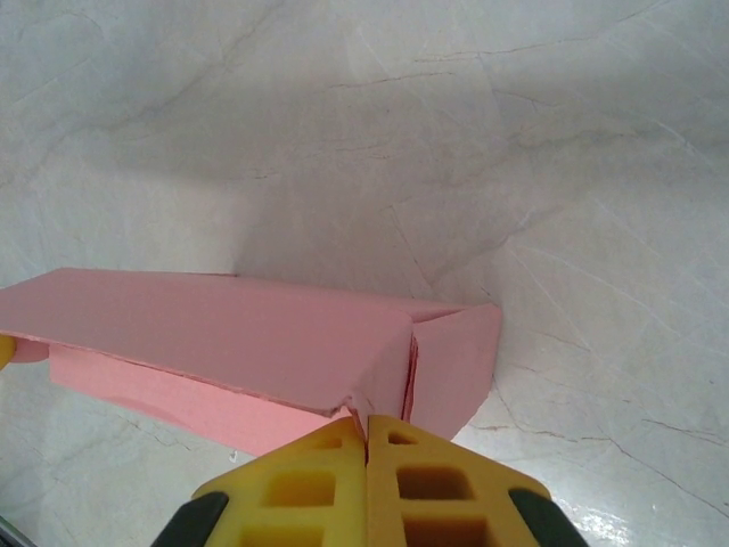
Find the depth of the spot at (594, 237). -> 17.7cm
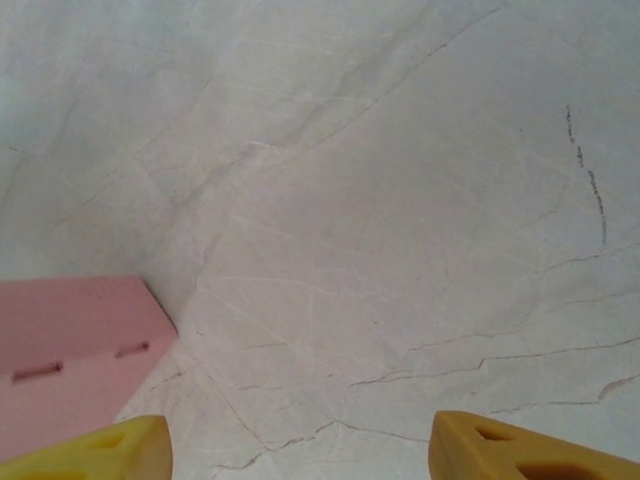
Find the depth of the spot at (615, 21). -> 15.8cm
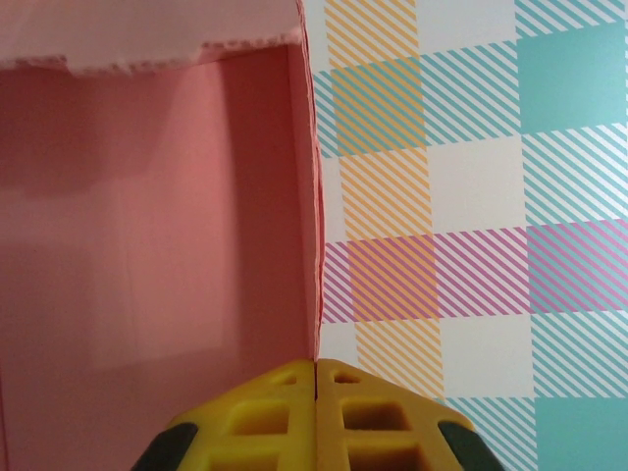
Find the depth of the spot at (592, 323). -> 36.8cm
